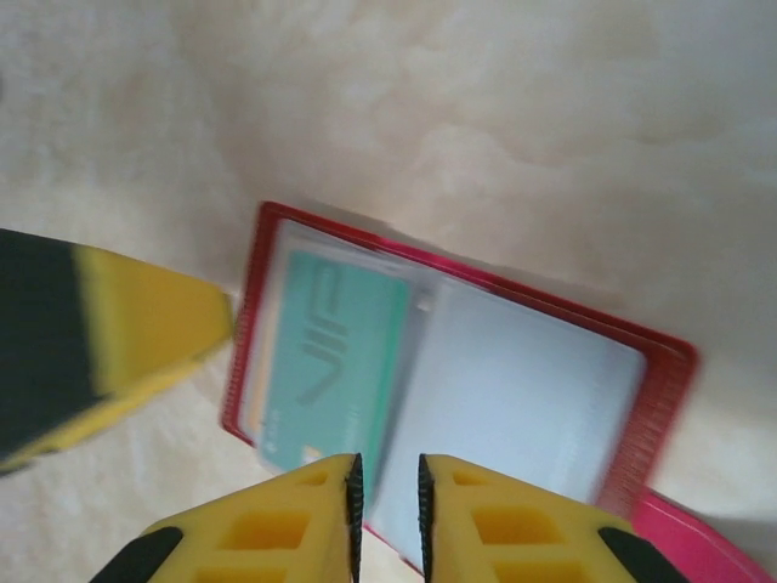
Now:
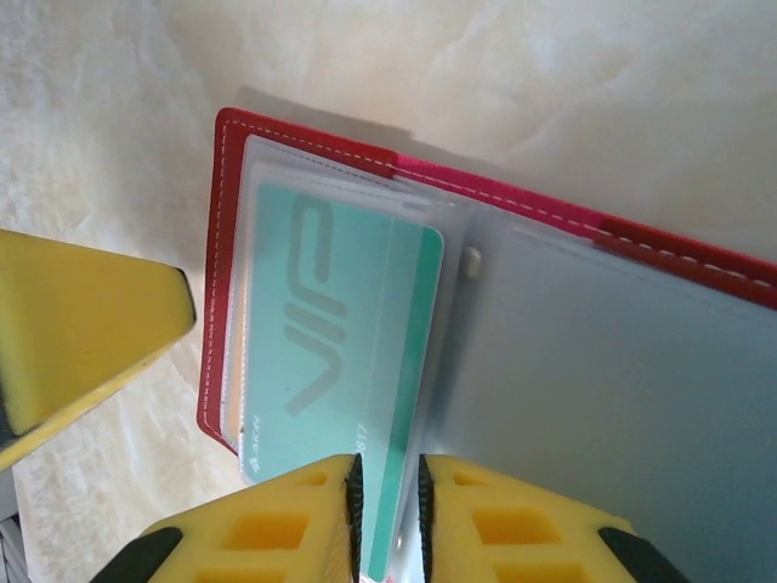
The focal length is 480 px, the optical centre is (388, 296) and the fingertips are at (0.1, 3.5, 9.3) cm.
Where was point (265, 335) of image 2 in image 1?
[285, 351]
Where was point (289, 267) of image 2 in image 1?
[308, 304]
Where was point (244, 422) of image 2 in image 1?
[264, 416]
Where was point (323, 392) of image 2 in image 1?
[328, 387]
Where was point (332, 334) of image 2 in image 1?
[337, 347]
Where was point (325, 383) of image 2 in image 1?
[330, 380]
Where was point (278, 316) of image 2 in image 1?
[297, 337]
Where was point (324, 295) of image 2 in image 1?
[333, 322]
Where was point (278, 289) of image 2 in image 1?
[298, 319]
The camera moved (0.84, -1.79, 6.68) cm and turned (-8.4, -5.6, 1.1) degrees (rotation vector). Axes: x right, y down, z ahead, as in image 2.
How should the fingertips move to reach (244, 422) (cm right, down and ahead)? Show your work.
In image 1: (264, 416)
Lens distortion: small
Without the rotation = (264, 416) rotated by (8.4, 5.6, -1.1) degrees = (317, 344)
Parallax in y = 344 - 422 = -78 px
Pixels from centre = 344 - 296 = 48 px
Depth = (focal length * move down - pixels from centre * move ahead) / parallax = (480 * (-1.79) - 48 * 6.68) / (-78) = (-859.2 - 320.64) / (-78) = -1179.84 / (-78) = 15.1 cm
Right of the camera = (x - centre x) * depth / focal length = (244 - 388) * 15.1 / 480 = -4.5 cm
Down from the camera = (y - centre y) * depth / focal length = (422 - 296) * 15.1 / 480 = 4.0 cm
Offset = (right, down, depth) - fingertips = (-4.5, 4.0, 15.1) - (0.1, 3.5, 9.3) = (-4.6, 0.5, 5.8) cm
If I closed now, would that point be between the fingertips? no
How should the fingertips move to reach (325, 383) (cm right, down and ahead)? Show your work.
In image 1: (330, 380)
Lens distortion: small
Without the rotation = (330, 380) rotated by (8.4, 5.6, -1.1) degrees = (379, 309)
Parallax in y = 309 - 383 = -74 px
Pixels from centre = 309 - 296 = 13 px
Depth = (focal length * move down - pixels from centre * move ahead) / parallax = (480 * (-1.79) - 13 * 6.68) / (-74) = (-859.2 - 86.84) / (-74) = -946.04 / (-74) = 12.8 cm
Right of the camera = (x - centre x) * depth / focal length = (325 - 388) * 12.8 / 480 = -1.7 cm
Down from the camera = (y - centre y) * depth / focal length = (383 - 296) * 12.8 / 480 = 2.3 cm
Offset = (right, down, depth) - fingertips = (-1.7, 2.3, 12.8) - (0.1, 3.5, 9.3) = (-1.8, -1.2, 3.5) cm
If I closed now, would that point be between the fingertips? no
